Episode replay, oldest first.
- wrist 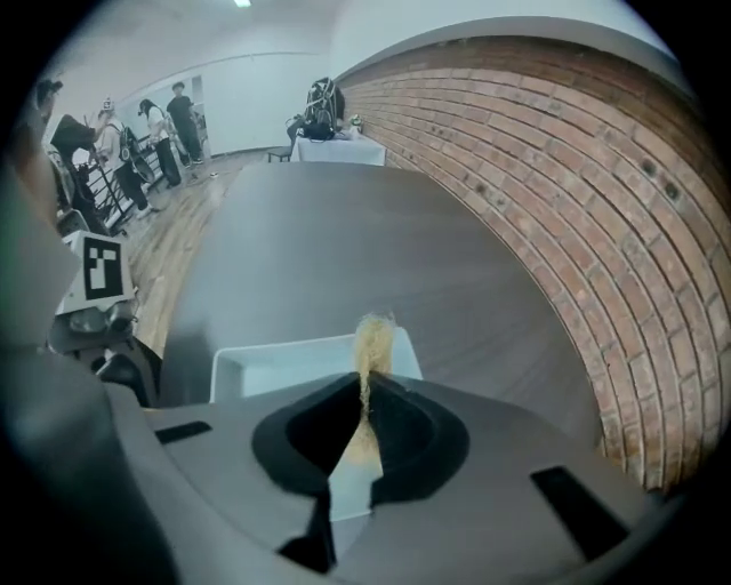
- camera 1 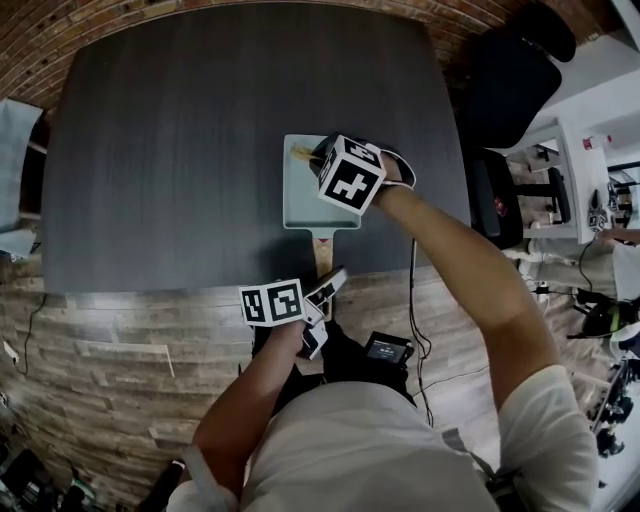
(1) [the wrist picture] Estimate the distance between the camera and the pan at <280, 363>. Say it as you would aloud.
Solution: one hundred seventy-one millimetres
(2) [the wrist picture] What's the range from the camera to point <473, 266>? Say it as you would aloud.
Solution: three hundred forty-two millimetres
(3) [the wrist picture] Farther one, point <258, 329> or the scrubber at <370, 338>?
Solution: point <258, 329>
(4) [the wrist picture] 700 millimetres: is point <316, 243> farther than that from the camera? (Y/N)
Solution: N
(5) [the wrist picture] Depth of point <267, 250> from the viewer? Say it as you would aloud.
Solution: two hundred sixty-nine millimetres
